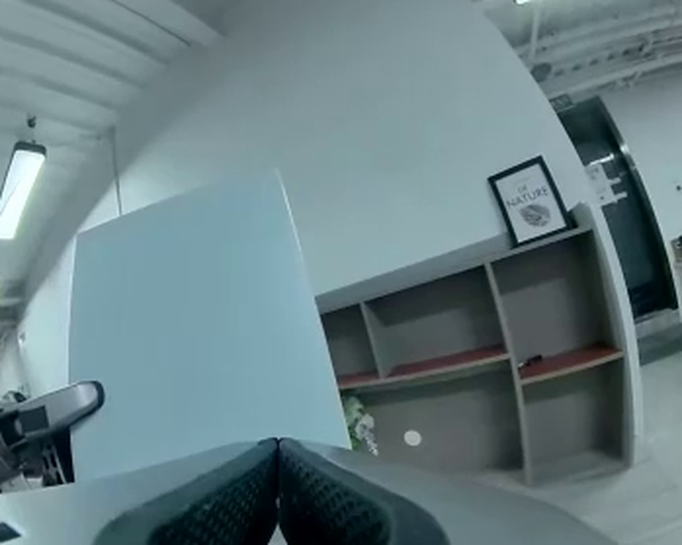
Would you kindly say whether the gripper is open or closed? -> The gripper appears closed, with its two fingertips meeting.
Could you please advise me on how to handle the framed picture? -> Hold it gently by the frame's edges.
How far does the spot at pixel x=282, y=38 lie from the point of view of this shot in inches? Just the number. -> 41.4
The shelf at x=479, y=362 — depth in inches? Just the number. -> 25.3
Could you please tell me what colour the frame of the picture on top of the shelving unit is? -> The picture frame is black.
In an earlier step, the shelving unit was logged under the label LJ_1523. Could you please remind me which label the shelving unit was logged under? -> The shelving unit was logged under the label LJ_1523.
How far away from the viewer does the spot at pixel x=45, y=460 sit in inches? Just the number. -> 6.4
